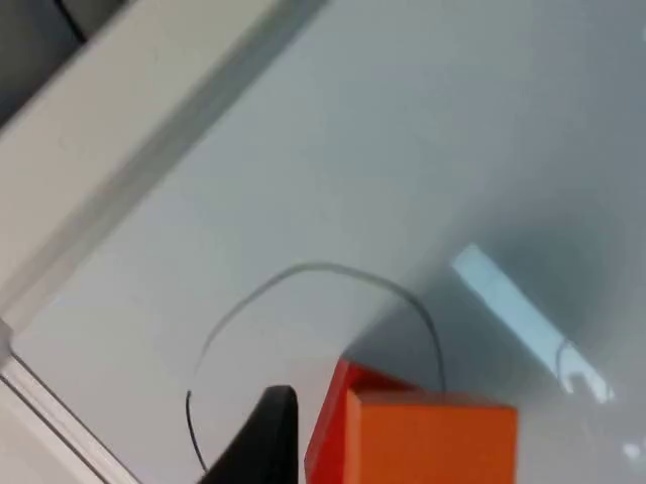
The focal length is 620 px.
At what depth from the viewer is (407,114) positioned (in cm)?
30.7

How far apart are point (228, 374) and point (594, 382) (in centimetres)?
17.5

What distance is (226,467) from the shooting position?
83 millimetres

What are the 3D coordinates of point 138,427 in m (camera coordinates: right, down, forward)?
(-0.086, 0.080, 0.287)

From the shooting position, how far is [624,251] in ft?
1.013

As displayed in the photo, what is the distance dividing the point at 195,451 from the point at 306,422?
52 mm

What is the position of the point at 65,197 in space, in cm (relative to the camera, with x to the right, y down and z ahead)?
(-12.3, -2.6, 29.4)

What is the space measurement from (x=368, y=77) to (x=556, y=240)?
123 mm

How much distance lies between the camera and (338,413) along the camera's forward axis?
0.792 ft

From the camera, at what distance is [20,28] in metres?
0.356

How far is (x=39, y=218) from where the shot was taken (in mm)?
293

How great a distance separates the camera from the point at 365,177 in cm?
30.3

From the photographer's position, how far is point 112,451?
0.937ft

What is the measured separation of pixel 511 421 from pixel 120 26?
0.257m

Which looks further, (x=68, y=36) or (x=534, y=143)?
(x=68, y=36)

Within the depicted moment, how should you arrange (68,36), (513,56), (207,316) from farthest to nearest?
1. (68,36)
2. (513,56)
3. (207,316)

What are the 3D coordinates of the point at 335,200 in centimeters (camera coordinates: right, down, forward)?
(0.5, -2.6, 30.1)

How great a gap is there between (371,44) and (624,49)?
0.130m

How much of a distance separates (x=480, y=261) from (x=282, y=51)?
142 millimetres

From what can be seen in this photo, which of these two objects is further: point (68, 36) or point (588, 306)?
point (68, 36)

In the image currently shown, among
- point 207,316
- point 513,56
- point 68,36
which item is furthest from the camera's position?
point 68,36

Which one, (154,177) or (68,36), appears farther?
(68,36)

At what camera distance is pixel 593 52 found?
317 millimetres
